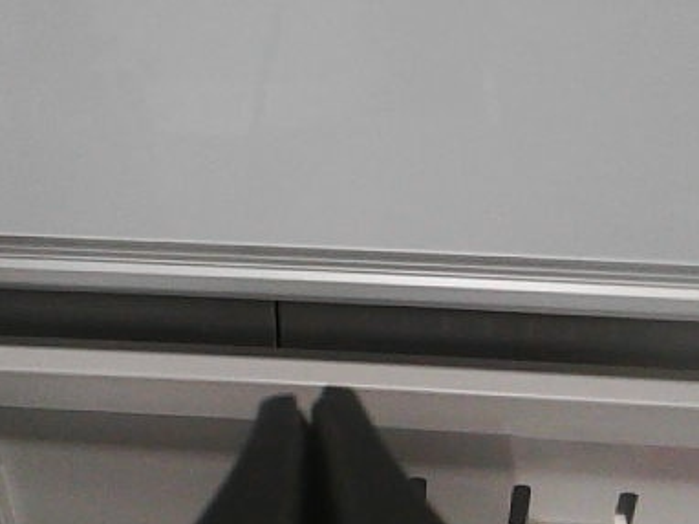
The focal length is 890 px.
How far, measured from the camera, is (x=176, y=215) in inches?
11.69

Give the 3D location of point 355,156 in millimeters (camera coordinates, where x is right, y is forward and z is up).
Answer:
(2, 282, 33)

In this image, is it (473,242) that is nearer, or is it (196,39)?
(196,39)

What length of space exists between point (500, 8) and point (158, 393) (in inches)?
7.18

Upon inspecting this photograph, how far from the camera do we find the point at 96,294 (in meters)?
0.319

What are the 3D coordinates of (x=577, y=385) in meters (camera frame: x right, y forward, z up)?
(0.080, 0.321, -0.043)

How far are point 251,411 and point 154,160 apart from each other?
10.2 cm

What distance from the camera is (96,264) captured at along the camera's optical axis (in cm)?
30.5

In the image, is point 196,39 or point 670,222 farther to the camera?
point 670,222

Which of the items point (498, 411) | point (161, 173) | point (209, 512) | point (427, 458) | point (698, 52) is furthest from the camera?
point (427, 458)

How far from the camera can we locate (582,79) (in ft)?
0.873

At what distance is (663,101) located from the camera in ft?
0.881

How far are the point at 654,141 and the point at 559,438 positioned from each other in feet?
0.398

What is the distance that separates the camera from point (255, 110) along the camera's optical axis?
276mm

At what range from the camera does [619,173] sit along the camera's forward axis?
0.922ft

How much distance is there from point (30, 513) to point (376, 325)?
0.181 meters

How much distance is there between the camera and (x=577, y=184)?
284mm

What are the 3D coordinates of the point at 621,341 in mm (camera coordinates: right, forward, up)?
(94, 317, -27)

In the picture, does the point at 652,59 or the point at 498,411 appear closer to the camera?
the point at 652,59

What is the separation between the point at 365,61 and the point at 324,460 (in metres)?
0.190

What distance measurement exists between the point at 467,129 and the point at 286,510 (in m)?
0.206

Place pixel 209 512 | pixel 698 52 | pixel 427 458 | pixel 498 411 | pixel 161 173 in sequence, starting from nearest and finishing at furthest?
pixel 209 512
pixel 698 52
pixel 161 173
pixel 498 411
pixel 427 458

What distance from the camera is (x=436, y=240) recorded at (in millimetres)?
296
